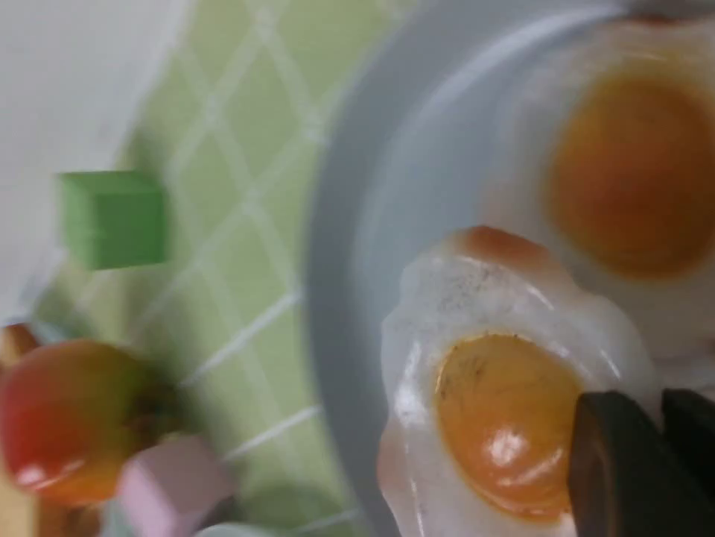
What distance is point (454, 106) from the camera at? Round it. Answer: 17 cm
Please tell me the depth of point (181, 101) as seen from the camera. Round it. Answer: 29 cm
Who's closer to the camera, point (7, 75) or point (506, 315)? Answer: Point (506, 315)
I wonder if point (306, 72) is further away from the camera than point (93, 228). Write 1 for yes and 0 for no. Answer: 0
